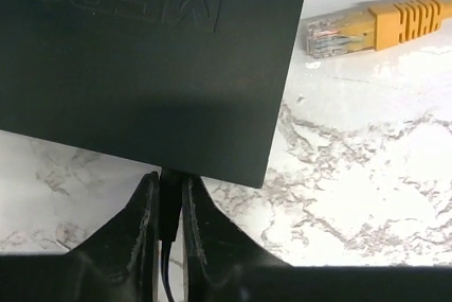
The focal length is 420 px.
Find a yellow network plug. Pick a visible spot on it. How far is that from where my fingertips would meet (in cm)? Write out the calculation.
Where the fingertips would meet: pixel (172, 183), depth ≈ 14.9 cm
Yellow network plug: pixel (385, 25), depth ≈ 13.7 cm
Ahead = object depth − fingertip depth = 13.7 − 14.9 = -1.2 cm
Right of the fingertips ≈ 7.1 cm
Down from the fingertips ≈ -5.3 cm
Total distance = √(ahead² + right² + down²) = √((-1.2)² + 7.1² + (-5.3)²) = 8.9 cm
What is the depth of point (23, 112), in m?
0.13
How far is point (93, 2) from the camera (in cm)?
12.9
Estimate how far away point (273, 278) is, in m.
0.03
